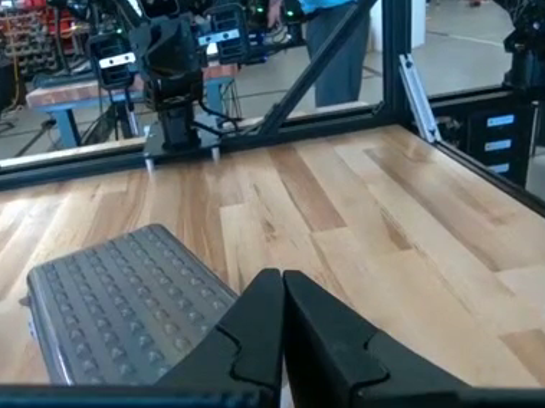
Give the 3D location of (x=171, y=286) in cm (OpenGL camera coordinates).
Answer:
(-7.1, -5.8, -32.4)

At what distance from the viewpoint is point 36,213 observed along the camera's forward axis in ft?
2.086

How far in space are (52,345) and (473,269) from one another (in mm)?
335

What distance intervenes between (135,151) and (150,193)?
0.557 ft

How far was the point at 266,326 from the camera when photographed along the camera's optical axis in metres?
0.075

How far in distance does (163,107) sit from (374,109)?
1.176 feet

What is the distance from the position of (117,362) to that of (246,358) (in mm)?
223

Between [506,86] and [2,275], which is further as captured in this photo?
[506,86]

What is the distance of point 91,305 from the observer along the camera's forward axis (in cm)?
31.2

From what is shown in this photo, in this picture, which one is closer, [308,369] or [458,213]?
[308,369]

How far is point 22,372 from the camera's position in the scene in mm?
347

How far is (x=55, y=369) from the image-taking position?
10.41 inches

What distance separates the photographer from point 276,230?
0.509 metres

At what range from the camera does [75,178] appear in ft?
2.440

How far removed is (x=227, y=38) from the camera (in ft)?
1.941

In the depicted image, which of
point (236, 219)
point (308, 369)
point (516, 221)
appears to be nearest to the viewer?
point (308, 369)

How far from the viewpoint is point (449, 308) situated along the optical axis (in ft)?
1.196

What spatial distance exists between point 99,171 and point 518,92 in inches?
28.49

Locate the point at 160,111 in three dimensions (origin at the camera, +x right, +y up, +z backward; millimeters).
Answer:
(-178, 146, -728)

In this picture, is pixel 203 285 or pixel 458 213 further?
pixel 458 213

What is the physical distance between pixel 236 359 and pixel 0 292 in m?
0.484

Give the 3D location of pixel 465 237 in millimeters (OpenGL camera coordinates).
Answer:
(182, -32, -453)

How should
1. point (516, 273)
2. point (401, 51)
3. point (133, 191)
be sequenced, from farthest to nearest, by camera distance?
point (401, 51) → point (133, 191) → point (516, 273)
